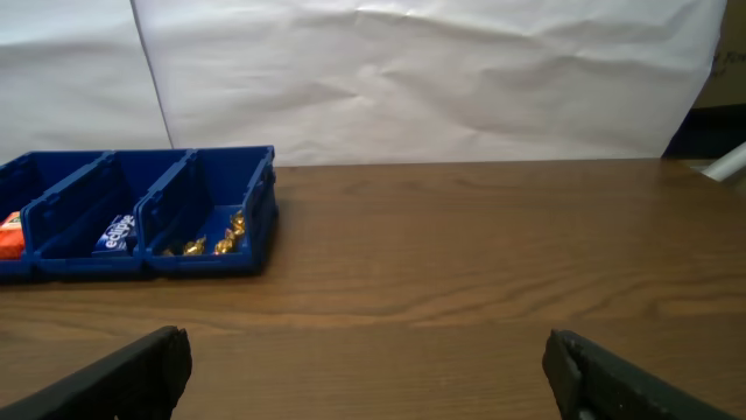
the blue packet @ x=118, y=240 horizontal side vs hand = left
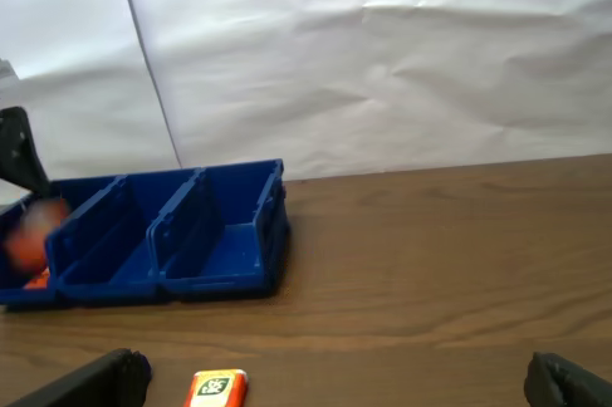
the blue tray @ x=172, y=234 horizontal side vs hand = left
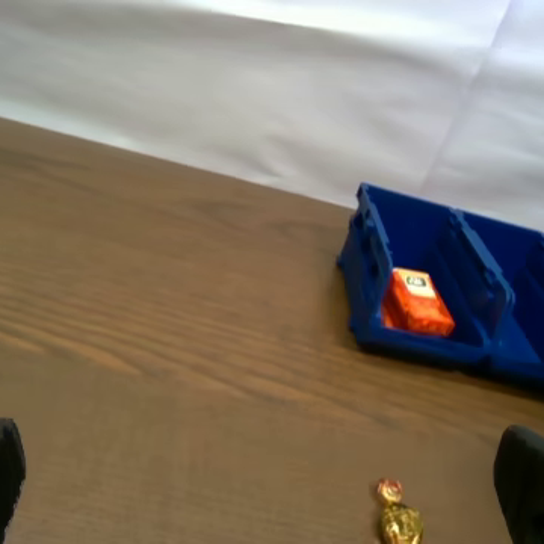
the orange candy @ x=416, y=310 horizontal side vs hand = right
